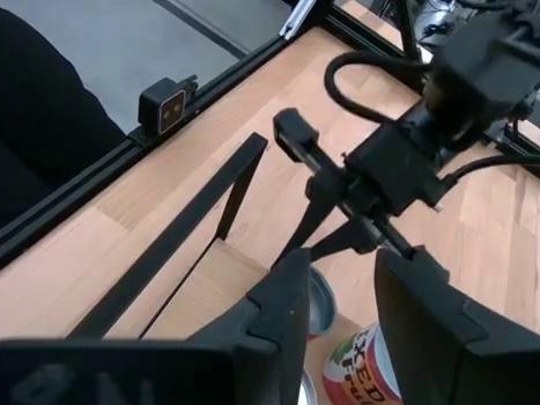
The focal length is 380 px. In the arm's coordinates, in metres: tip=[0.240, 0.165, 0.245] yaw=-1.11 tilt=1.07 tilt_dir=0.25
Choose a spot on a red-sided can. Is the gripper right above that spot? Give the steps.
Red-sided can: pixel (360, 383)
Where the gripper would land: below the picture
Gap right in the picture ≈ 0.089 m
Gap up in the picture ≈ 0.011 m
Picture right, in the arm's axes = (cos(yaw), sin(yaw)) = (cos(-1.11), sin(-1.11)) = (0.445, -0.896)
Picture up, in the arm's axes = (-sin(yaw), cos(yaw)) = (0.896, 0.445)
Move = gap right × picture right + gap up × picture up = 0.089 × (0.445, -0.896) + 0.011 × (0.896, 0.445) = (0.049, -0.075) m
Target = tip + move = (0.240, 0.165) + (0.049, -0.075) = (0.289, 0.090) m
Distance to move = √(0.049² + (-0.075)²) = 0.090 m
Lined up (within 0.02 m)? 0.090 ≥ 0.02, so no
